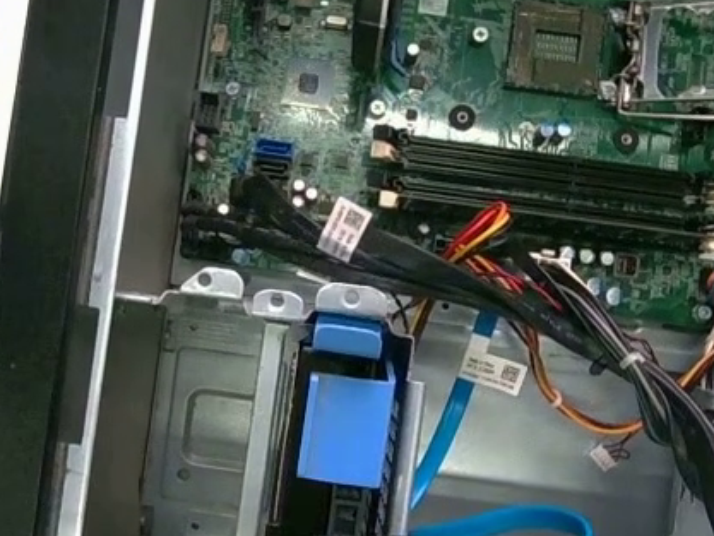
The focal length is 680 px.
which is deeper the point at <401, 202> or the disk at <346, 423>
The point at <401, 202>.
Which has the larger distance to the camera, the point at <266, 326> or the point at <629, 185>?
The point at <629, 185>.
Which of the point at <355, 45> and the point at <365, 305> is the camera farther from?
The point at <355, 45>.
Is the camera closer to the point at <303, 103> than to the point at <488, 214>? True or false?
False.
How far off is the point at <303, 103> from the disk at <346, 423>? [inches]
~7.4 in.
